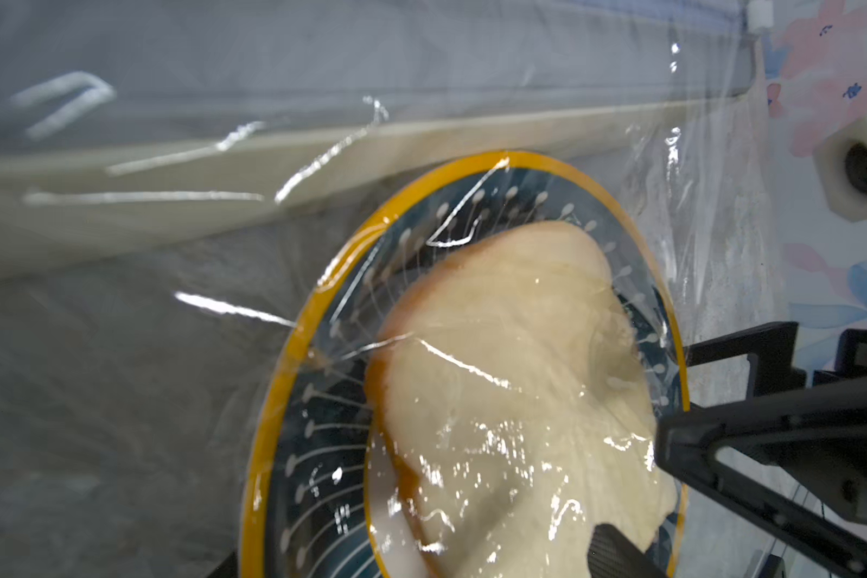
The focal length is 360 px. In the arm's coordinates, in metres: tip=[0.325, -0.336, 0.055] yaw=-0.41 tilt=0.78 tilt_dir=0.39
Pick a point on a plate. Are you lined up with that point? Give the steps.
Plate: pixel (333, 571)
Spot straight below the gripper: (439, 537)
Gap right in the image ≈ -0.025 m
Gap up in the image ≈ -0.006 m
Image right, in the arm's axes = (cos(yaw), sin(yaw)) = (cos(-0.41), sin(-0.41)) = (0.917, -0.399)
Image up, in the arm's axes = (-sin(yaw), cos(yaw)) = (0.399, 0.917)
Move = gap right × image right + gap up × image up = -0.025 × (0.917, -0.399) + (-0.006) × (0.399, 0.917) = (-0.025, 0.004) m
New position = tip + move = (0.325, -0.336) + (-0.025, 0.004) = (0.300, -0.332) m
Length of the move = √((-0.025)² + 0.004²) = 0.025 m
Lined up (within 0.02 m)? 0.025 ≥ 0.02, so no
